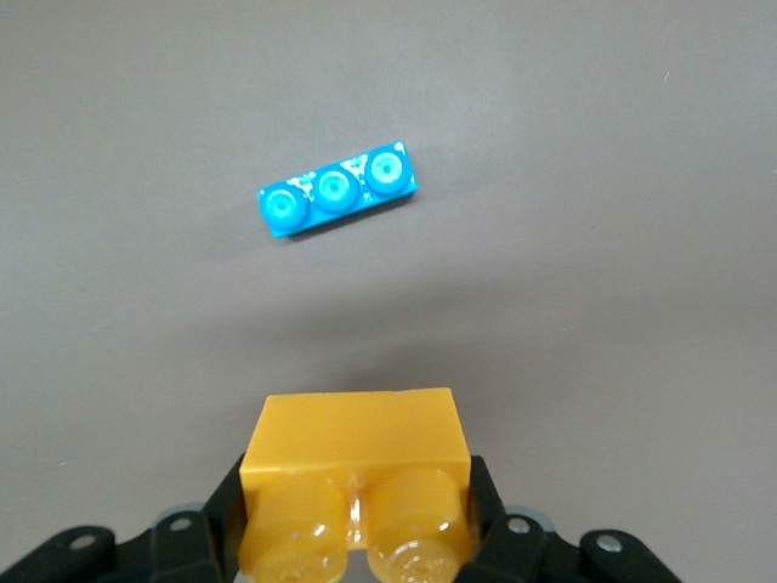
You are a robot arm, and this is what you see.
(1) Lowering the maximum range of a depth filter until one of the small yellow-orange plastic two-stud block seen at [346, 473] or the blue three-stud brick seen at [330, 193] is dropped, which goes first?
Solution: the blue three-stud brick
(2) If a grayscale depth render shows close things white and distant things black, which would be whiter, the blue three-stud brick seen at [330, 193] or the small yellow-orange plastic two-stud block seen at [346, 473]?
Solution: the small yellow-orange plastic two-stud block
